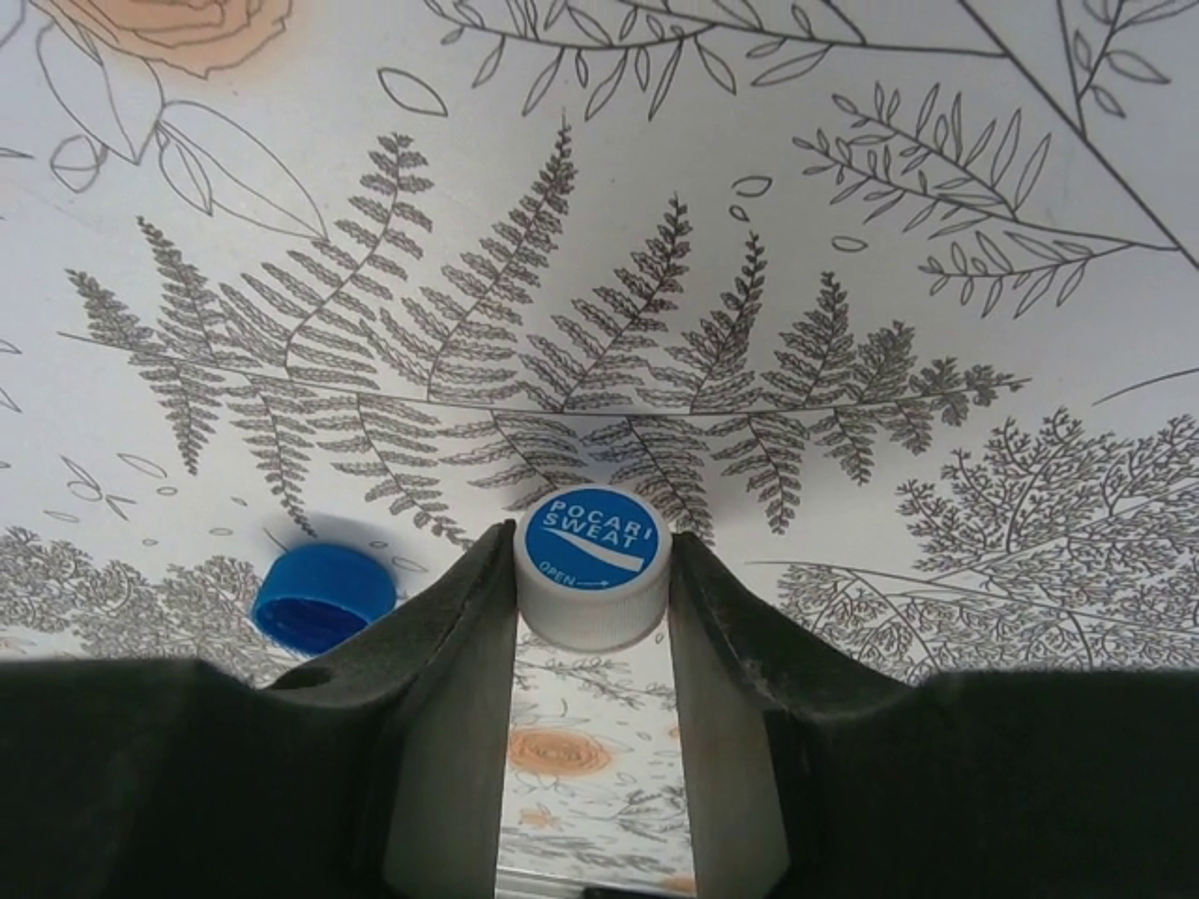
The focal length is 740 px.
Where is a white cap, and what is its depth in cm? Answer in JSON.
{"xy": [592, 544], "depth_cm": 12.8}
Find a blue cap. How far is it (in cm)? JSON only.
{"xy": [323, 590], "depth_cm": 16.1}
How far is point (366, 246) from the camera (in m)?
0.112
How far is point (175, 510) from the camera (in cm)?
16.6
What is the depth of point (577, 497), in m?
0.135
